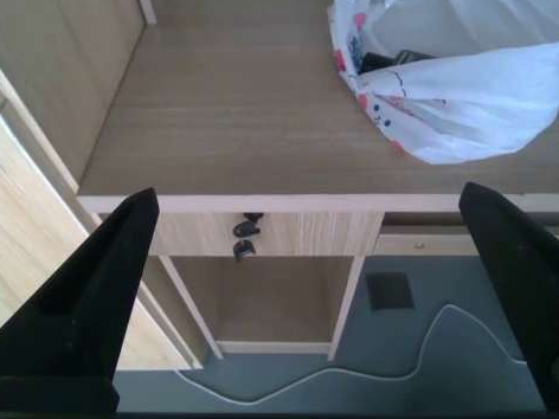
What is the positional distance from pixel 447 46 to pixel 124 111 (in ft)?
1.314

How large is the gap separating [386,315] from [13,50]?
962 mm

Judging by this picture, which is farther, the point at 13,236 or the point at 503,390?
the point at 503,390

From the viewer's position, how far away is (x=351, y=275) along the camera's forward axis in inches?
23.51

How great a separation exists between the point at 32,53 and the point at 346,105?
1.039ft

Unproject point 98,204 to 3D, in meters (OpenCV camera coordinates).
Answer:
(-0.182, -0.005, 0.398)

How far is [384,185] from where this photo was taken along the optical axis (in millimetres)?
396

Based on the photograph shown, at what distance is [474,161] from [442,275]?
2.506 ft

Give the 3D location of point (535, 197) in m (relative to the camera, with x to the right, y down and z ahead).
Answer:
(0.253, -0.012, 0.396)

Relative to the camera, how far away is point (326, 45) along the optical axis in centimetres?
54.1

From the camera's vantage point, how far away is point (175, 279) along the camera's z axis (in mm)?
600

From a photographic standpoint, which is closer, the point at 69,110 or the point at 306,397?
the point at 69,110

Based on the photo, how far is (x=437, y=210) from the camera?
0.406 meters

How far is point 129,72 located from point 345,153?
299mm

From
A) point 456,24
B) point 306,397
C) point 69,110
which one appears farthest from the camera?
point 306,397

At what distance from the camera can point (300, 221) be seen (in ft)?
1.468

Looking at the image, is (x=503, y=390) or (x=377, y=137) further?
(x=503, y=390)

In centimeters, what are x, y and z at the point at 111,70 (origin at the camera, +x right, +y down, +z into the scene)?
(-19.9, -16.5, 47.0)

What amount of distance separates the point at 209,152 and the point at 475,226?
0.335m

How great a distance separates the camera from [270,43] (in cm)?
54.7

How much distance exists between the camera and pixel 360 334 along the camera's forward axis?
3.293ft

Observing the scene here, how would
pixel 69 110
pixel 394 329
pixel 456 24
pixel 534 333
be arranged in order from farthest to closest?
pixel 394 329
pixel 456 24
pixel 69 110
pixel 534 333

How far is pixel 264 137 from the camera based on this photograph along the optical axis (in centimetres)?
43.6
